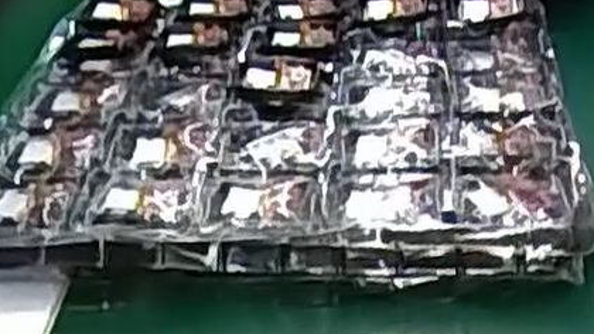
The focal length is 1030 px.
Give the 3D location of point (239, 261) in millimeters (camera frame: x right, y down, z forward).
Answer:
(-24, 39, 437)

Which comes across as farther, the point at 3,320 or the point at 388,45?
the point at 388,45

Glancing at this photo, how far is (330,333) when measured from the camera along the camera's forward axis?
0.430 meters

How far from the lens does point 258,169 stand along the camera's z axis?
0.476 meters

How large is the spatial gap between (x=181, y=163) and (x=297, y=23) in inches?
5.95

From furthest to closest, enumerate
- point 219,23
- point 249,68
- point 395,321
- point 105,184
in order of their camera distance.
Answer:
point 219,23 → point 249,68 → point 105,184 → point 395,321

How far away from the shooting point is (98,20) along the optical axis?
62.6cm

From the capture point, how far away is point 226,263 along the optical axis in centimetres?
43.8

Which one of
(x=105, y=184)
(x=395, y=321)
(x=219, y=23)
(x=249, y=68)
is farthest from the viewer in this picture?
(x=219, y=23)

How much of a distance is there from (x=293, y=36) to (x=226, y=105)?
0.253ft

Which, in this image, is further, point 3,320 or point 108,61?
point 108,61

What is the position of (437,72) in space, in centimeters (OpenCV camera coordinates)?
(7.4, -4.9, 53.7)

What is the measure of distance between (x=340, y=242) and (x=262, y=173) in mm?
61

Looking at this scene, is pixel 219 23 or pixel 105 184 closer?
pixel 105 184

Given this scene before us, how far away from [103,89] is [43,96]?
1.29 inches

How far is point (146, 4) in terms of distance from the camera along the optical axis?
0.637 m

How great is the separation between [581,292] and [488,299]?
0.042m

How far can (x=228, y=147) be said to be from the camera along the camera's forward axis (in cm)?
48.8

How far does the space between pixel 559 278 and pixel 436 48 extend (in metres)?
0.175

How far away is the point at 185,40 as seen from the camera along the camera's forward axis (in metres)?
0.577

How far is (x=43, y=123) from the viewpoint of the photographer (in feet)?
1.742

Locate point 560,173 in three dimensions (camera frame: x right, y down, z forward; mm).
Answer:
(118, 3, 455)

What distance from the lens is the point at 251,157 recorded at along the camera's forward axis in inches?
19.01
